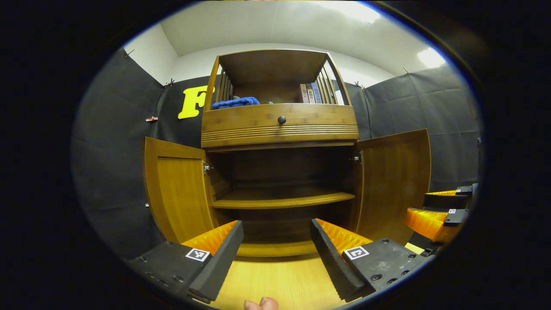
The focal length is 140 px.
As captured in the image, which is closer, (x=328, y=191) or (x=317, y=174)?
(x=328, y=191)

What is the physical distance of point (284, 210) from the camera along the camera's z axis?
0.798m

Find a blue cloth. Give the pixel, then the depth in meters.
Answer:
(235, 102), 0.498 meters

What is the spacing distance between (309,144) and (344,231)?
14.46 inches

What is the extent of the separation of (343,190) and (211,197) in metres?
0.526

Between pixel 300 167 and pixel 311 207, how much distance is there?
299 millimetres

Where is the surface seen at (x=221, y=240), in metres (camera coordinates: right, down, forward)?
(-0.050, 0.086, 0.098)

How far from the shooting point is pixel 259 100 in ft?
2.858

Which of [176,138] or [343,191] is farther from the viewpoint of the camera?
[176,138]

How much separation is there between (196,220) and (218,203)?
0.526 feet

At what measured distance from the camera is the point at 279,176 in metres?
0.817

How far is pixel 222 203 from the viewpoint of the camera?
46.0 cm

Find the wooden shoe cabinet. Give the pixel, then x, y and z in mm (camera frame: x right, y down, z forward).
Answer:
[280,125], at (17, -119, 440)

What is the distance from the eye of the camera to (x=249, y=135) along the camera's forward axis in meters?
0.437

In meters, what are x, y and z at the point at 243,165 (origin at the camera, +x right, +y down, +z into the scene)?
(-0.189, 0.057, 0.825)

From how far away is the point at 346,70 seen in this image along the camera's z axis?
1143 millimetres

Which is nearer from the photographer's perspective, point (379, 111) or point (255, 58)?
point (255, 58)

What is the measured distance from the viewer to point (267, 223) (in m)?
0.780

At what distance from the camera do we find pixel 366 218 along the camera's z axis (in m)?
0.353
